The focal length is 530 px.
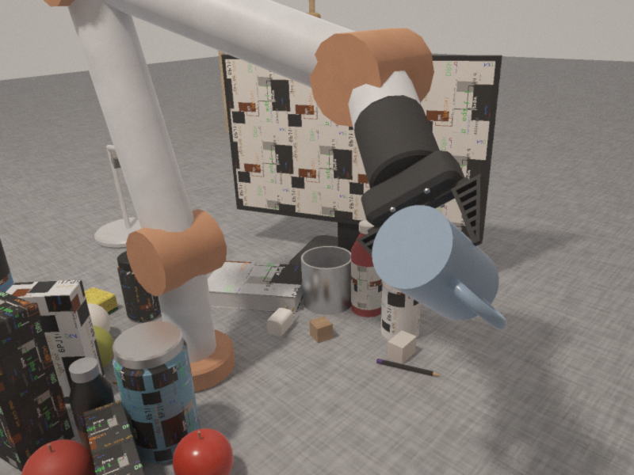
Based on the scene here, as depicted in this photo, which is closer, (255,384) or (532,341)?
(255,384)

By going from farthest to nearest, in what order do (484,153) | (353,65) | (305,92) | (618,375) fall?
1. (305,92)
2. (484,153)
3. (618,375)
4. (353,65)

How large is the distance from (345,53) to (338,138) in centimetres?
49.7

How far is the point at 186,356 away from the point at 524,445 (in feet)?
1.372

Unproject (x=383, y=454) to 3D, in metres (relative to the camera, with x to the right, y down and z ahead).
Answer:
(0.080, 0.260, 0.632)

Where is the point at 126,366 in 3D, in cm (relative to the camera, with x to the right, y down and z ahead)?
(-20.8, 14.1, 57.3)

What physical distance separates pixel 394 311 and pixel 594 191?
928 mm

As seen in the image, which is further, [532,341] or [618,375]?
[532,341]

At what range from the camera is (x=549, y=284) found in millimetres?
988

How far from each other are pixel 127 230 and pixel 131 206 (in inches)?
9.07

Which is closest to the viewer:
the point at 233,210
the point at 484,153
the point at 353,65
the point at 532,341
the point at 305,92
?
the point at 353,65

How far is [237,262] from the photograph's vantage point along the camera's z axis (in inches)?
41.05

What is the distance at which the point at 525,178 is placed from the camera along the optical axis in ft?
5.144

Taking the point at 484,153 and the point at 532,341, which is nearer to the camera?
the point at 532,341

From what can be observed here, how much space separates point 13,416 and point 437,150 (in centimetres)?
54.5

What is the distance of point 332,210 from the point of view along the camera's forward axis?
1.075m

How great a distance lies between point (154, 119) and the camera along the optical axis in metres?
0.658

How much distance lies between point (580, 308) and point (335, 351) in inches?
17.32

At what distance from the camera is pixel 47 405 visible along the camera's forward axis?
0.630 m

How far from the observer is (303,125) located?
3.370ft

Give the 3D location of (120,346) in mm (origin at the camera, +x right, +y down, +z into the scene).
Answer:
(-219, 122, 588)

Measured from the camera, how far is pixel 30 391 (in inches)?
23.91

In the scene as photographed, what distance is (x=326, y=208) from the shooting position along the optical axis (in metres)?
1.079
